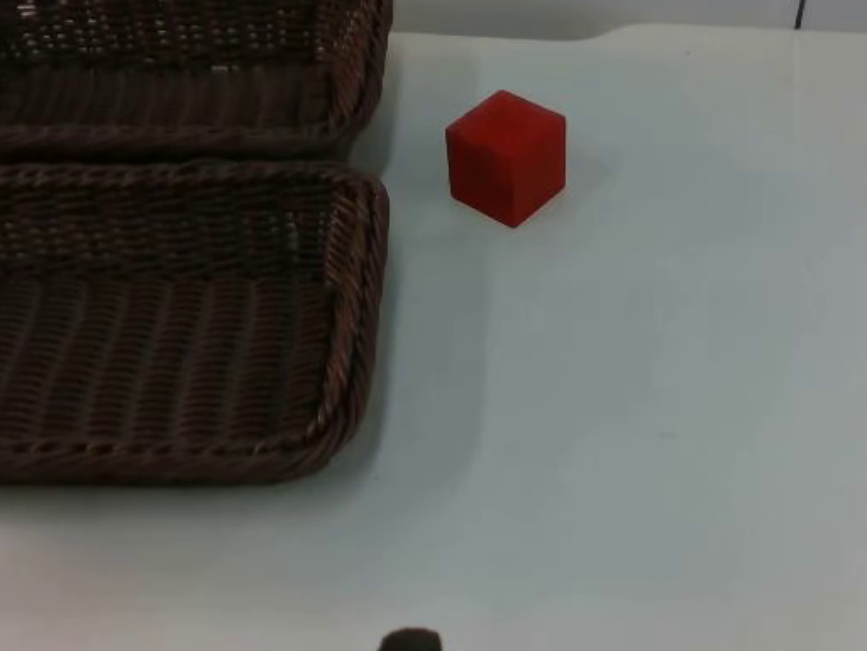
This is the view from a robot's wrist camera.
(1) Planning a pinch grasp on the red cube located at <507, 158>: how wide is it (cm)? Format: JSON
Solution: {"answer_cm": 6.8}
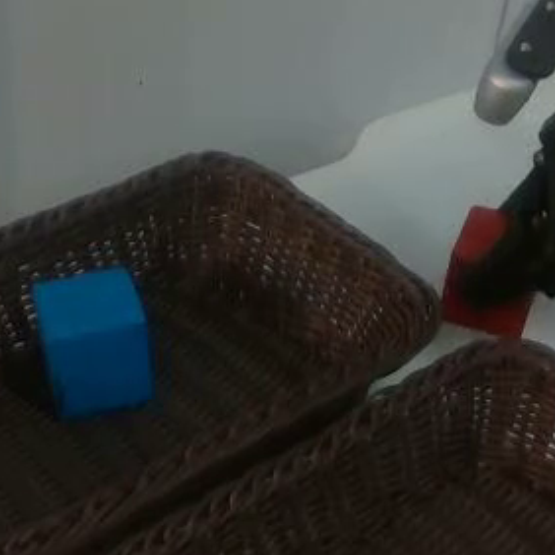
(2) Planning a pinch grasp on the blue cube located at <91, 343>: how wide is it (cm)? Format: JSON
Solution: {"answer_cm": 5.1}
